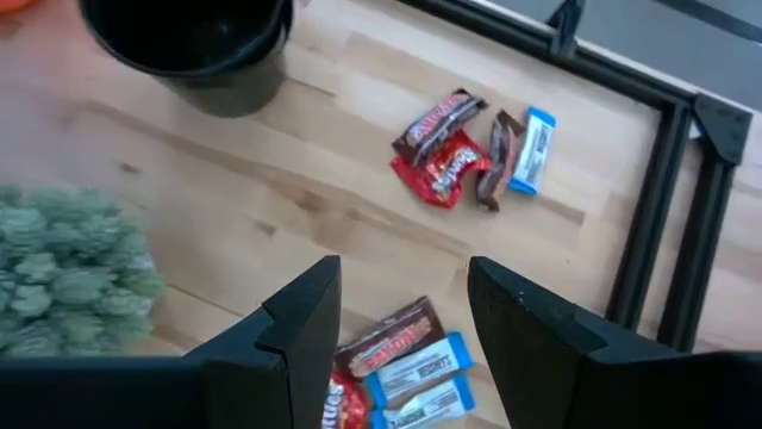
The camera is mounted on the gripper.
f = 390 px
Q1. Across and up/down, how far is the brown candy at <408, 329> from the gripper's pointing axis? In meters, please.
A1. Right 0.016 meters, down 0.159 meters.

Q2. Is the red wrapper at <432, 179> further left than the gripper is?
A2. No

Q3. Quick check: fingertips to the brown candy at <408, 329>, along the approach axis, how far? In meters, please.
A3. Roughly 0.184 meters.

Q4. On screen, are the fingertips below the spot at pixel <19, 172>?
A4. Yes.

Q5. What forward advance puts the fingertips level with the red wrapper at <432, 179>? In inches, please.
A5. Approximately 10.3 inches.

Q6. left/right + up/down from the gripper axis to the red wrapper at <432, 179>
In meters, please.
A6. Right 0.040 meters, down 0.045 meters.

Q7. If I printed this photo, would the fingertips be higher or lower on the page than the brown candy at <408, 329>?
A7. Higher.

